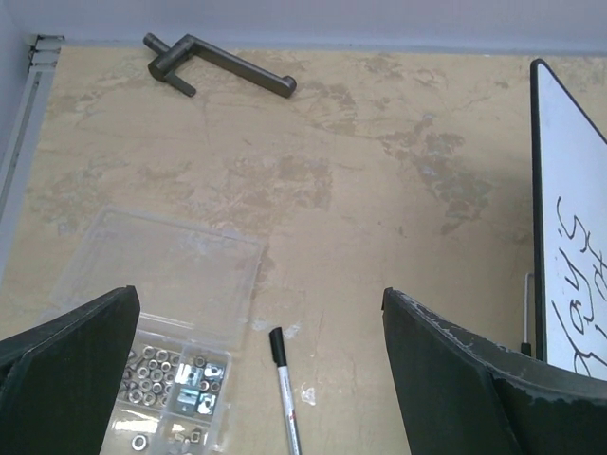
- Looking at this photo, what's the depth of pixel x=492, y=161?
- 60.1 cm
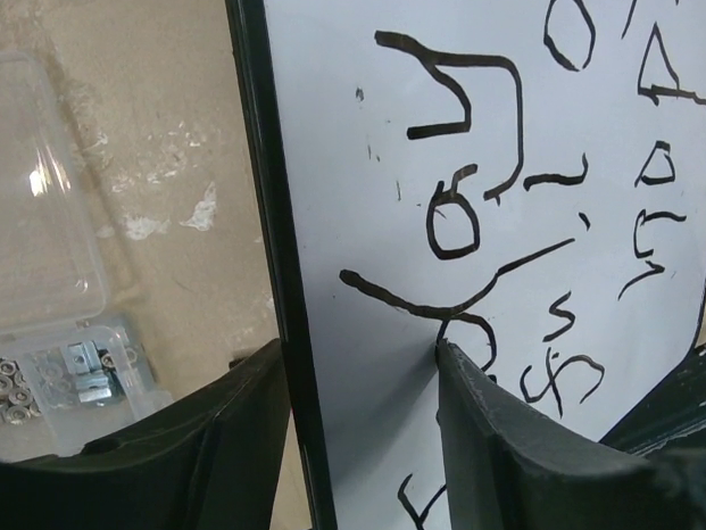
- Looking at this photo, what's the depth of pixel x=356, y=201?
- 11.7 cm
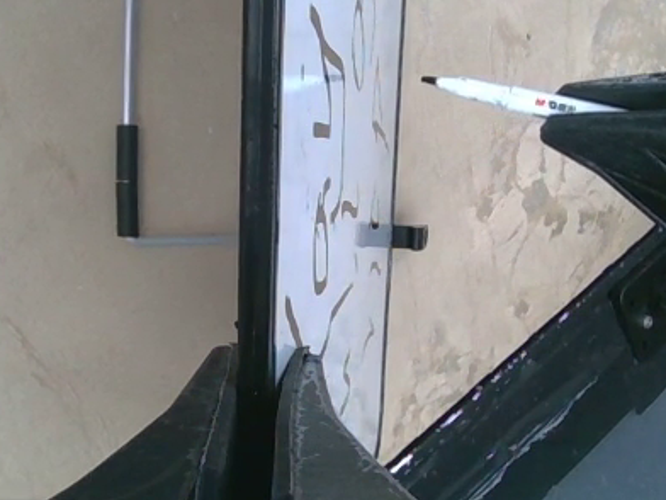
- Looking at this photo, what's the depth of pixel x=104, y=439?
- 36.2 cm
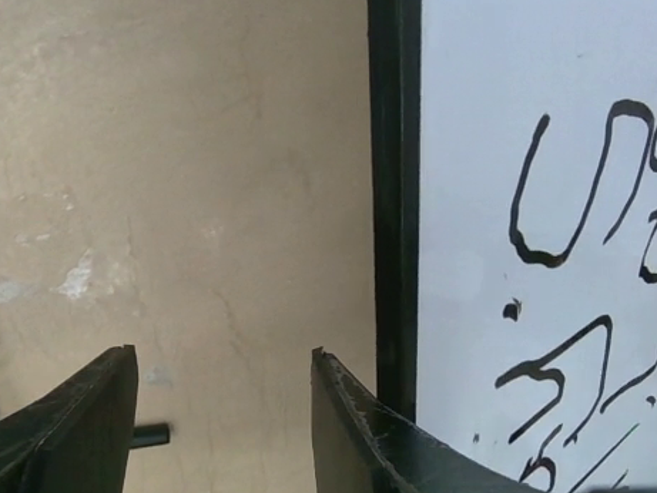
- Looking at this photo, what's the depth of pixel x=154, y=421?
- 33.5 cm
